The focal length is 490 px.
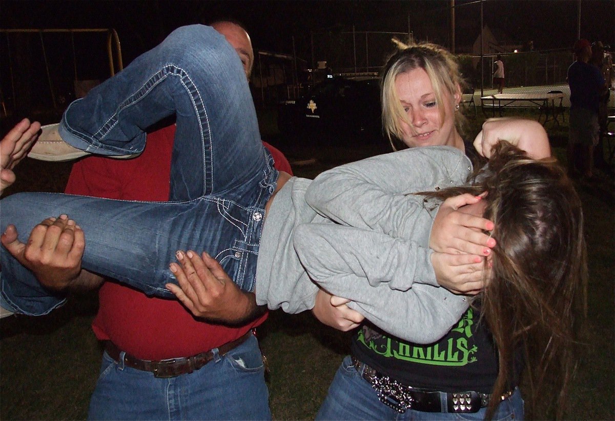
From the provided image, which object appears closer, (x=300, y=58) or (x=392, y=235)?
(x=392, y=235)

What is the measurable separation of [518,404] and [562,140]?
446 inches

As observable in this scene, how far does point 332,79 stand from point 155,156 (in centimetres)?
1202

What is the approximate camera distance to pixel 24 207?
1.80 metres

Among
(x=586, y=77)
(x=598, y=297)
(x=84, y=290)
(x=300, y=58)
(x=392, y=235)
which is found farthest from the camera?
(x=300, y=58)

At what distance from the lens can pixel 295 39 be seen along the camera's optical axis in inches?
949

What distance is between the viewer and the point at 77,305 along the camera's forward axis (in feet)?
16.8

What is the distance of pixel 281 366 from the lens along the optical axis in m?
4.01

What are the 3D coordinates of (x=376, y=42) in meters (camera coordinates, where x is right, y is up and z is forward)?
(2.69, 6.49, 18.84)

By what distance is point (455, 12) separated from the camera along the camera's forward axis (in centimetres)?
1584

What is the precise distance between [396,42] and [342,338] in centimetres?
264

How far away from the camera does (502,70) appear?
1730cm

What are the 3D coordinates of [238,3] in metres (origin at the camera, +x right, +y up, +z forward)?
(-3.64, 10.85, 25.50)

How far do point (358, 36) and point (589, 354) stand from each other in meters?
17.0

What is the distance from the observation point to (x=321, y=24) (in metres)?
24.3

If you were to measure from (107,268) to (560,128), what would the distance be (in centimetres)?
1397

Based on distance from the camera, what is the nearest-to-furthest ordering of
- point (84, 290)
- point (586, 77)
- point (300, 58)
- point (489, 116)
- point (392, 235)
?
1. point (392, 235)
2. point (84, 290)
3. point (586, 77)
4. point (489, 116)
5. point (300, 58)

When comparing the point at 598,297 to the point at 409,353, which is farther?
the point at 598,297

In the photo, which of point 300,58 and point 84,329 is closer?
point 84,329

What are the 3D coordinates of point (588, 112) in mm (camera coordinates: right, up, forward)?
(4471, 1557, 7738)

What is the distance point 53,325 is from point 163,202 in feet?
11.5

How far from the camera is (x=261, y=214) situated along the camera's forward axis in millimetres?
2074

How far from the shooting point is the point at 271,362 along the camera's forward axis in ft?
13.4
